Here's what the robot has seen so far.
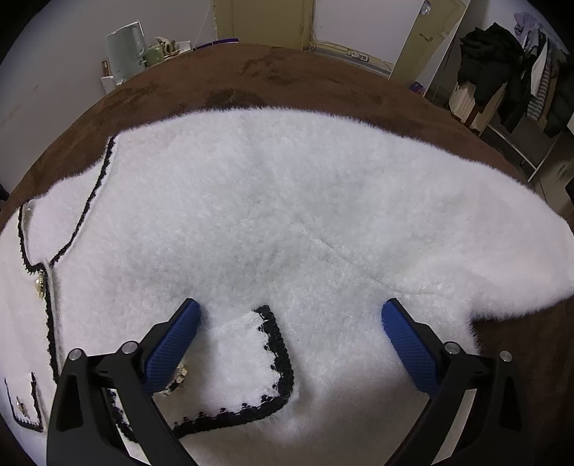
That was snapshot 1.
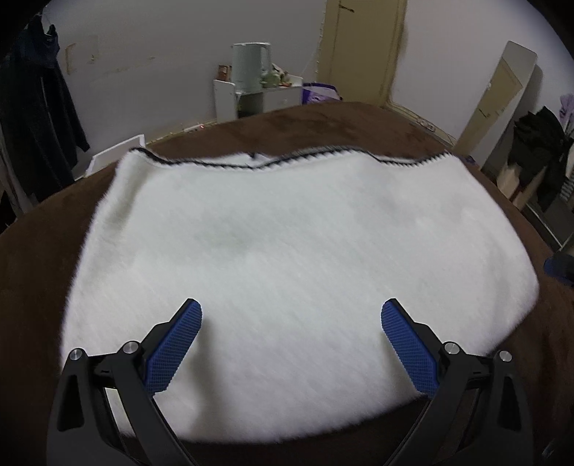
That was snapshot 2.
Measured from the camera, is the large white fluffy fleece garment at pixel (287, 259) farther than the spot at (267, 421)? Yes.
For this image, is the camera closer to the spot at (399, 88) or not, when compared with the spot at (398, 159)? No.
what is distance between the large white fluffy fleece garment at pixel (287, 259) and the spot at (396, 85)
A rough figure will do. 2488 millimetres.
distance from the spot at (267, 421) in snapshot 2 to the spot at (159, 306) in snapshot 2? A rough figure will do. 113 millimetres.
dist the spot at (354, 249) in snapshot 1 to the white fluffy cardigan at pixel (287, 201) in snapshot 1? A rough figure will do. 44 millimetres.
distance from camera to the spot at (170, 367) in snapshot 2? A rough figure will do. 70 millimetres.
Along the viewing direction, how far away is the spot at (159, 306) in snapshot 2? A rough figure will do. 144 millimetres.
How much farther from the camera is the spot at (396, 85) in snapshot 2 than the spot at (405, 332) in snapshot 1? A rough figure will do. 1674 millimetres.
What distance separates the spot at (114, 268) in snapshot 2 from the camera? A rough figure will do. 153 millimetres.
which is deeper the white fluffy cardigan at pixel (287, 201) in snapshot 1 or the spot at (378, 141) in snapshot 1 The spot at (378, 141) in snapshot 1.
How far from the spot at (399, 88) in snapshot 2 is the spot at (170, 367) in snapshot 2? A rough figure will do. 2593 millimetres.
